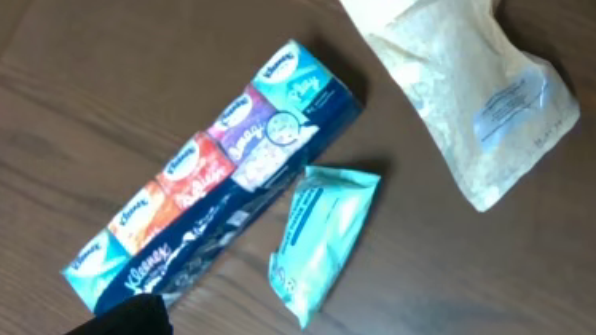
Along the viewing direction, how far away is point x=37, y=267 in m? Leave out the unit.
=> 0.529
In this image, which is closer: point x=458, y=228 or point x=69, y=235?
=> point x=458, y=228
Depth to point x=244, y=10, please. Report lengths in m. Leave out the unit.
=> 0.508
Straight-line distance, point x=8, y=21 to point x=311, y=193 in m? Leave out the unit.
=> 0.387
Is point x=8, y=21 located more distant from the camera compared to point x=311, y=193? Write 1 for yes and 0 for no.
=> 1
